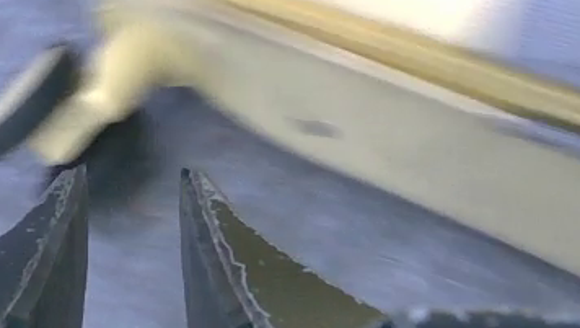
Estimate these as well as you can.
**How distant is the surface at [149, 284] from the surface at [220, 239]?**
approx. 0.173 m

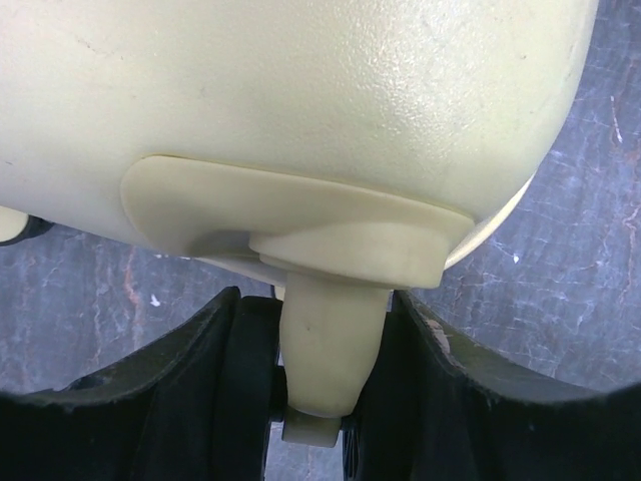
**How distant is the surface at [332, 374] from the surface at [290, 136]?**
approx. 0.058 m

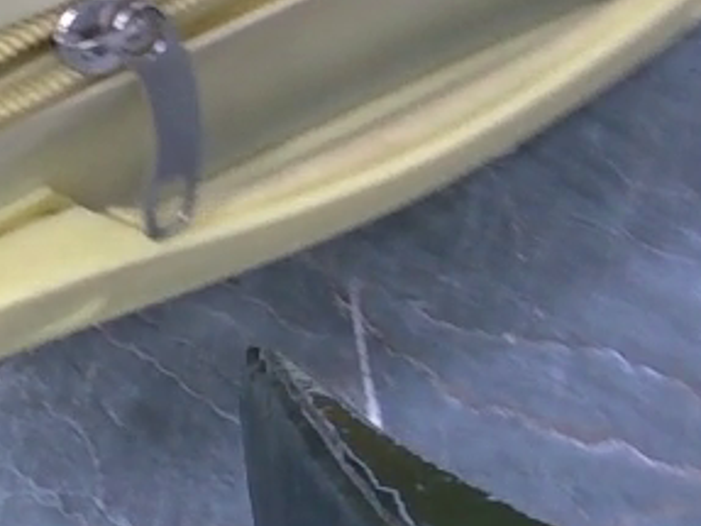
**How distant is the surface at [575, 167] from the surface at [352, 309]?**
approx. 0.072 m

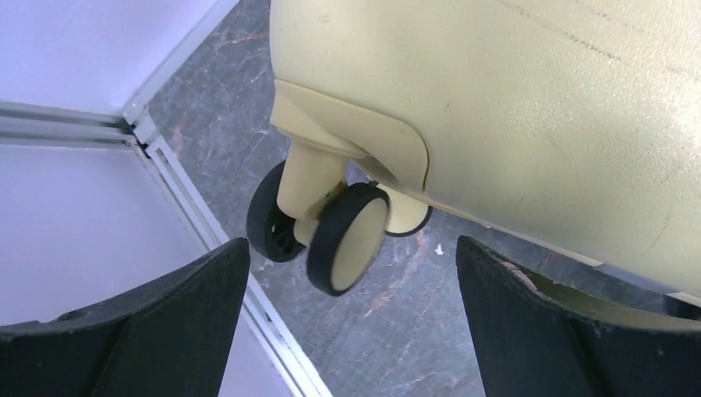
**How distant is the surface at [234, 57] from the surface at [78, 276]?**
approx. 0.255 m

